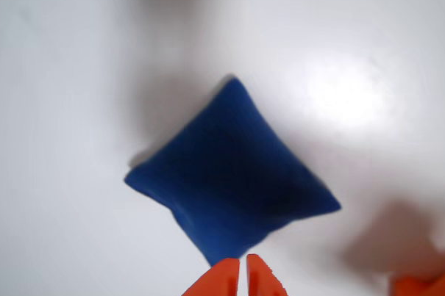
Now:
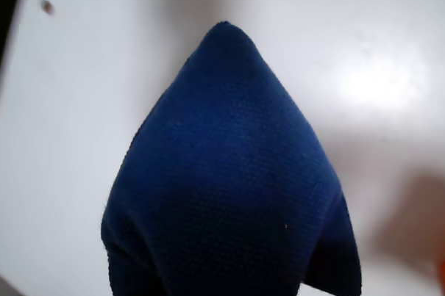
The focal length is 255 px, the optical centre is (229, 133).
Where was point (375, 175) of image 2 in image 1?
[356, 195]
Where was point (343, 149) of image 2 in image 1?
[334, 167]
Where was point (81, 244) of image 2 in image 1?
[32, 219]
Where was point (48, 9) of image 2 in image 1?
out of view
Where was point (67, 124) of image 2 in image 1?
[42, 88]
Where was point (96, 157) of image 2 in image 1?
[69, 129]
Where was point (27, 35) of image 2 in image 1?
out of view
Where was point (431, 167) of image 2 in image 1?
[405, 196]
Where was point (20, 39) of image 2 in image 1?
out of view
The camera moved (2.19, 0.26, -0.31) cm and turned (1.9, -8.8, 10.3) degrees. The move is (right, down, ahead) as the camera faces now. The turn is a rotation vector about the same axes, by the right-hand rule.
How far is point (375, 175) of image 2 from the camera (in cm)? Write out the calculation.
In image 1: (356, 195)
Lens distortion: small
With the camera's turn undone = (356, 195) rotated by (-1.9, 8.8, -10.3) degrees = (422, 181)
Disparity in x = 422 − 375 = 47 px
Pixels from centre = 422 − 229 = 193 px
Depth = (focal length × move right − pixels from centre × move ahead) ÷ disparity = (255 × 2.19 − 193 × (-0.31)) ÷ 47 = (558.45 − (-59.83)) ÷ 47 = 618.28 ÷ 47 = 13.2 cm
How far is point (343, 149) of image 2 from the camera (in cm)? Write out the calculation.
In image 1: (334, 167)
Lens distortion: small
With the camera's turn undone = (334, 167) rotated by (-1.9, 8.8, -10.3) degrees = (389, 154)
Disparity in x = 389 − 343 = 46 px
Pixels from centre = 389 − 229 = 160 px
Depth = (focal length × move right − pixels from centre × move ahead) ÷ disparity = (255 × 2.19 − 160 × (-0.31)) ÷ 46 = (558.45 − (-49.6)) ÷ 46 = 608.05 ÷ 46 = 13.2 cm
